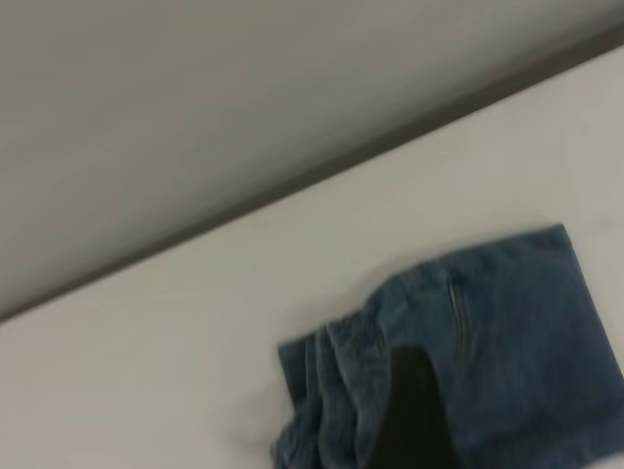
Tell me the distance between the camera and the surface at (534, 129).

approx. 55.5 centimeters

Tell me the distance between the camera and the surface at (153, 468).

approx. 47.6 centimeters

Tell me the distance between the camera and the surface at (573, 208).

approx. 51.7 centimeters

Tell me the distance between the camera and the surface at (119, 12).

approx. 37.1 centimeters

Tell me the distance between the camera and the surface at (121, 47).

approx. 39.5 centimeters

Tell me the distance between the camera and the surface at (148, 396).

approx. 50.4 centimeters

